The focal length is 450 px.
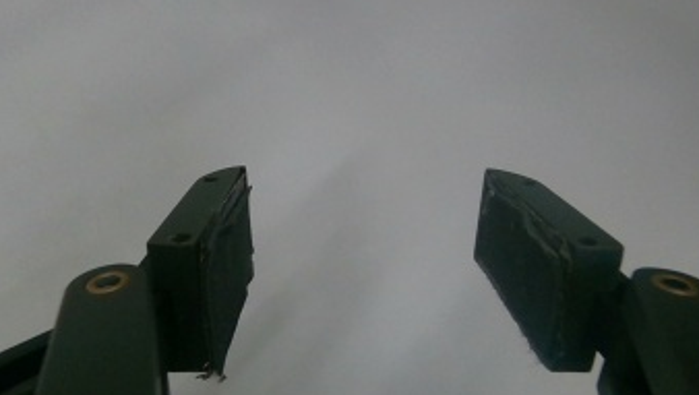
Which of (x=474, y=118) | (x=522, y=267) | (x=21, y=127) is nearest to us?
(x=522, y=267)

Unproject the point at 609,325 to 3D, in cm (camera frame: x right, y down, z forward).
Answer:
(4.4, 2.2, 7.6)

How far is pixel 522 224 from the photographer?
0.300 feet

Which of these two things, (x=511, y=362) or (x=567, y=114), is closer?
(x=511, y=362)

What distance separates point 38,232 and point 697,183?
0.271 meters

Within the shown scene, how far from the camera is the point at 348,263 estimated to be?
0.530ft

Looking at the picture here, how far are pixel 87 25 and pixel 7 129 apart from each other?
0.053m

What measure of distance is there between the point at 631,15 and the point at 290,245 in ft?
0.729

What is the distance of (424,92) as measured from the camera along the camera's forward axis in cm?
19.8

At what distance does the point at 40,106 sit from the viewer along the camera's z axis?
16.1 cm

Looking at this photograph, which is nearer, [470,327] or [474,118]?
[470,327]

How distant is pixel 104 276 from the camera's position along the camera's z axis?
0.075 meters

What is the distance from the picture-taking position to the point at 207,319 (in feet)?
0.255

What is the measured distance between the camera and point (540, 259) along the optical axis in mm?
85

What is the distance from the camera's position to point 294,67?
0.622 feet

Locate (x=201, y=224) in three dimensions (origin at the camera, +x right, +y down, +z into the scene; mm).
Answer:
(-27, 5, 80)

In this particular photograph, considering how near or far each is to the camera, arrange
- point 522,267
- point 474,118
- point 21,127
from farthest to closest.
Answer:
point 474,118
point 21,127
point 522,267

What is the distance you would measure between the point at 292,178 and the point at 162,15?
0.299 feet

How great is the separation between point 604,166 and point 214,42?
17.8 centimetres

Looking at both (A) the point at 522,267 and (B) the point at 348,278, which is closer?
(A) the point at 522,267

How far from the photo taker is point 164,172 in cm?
16.1

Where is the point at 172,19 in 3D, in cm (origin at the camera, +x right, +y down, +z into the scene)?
(-7.4, -7.4, 18.7)
